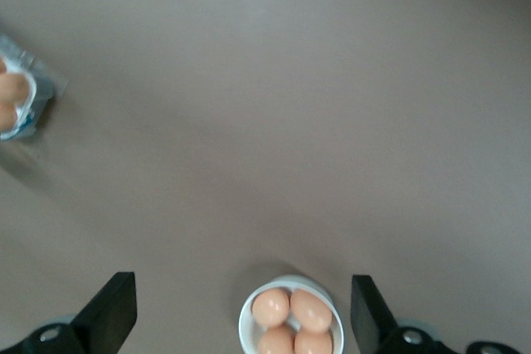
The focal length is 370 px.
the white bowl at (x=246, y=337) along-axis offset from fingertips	24.0 cm
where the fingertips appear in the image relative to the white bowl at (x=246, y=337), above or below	above
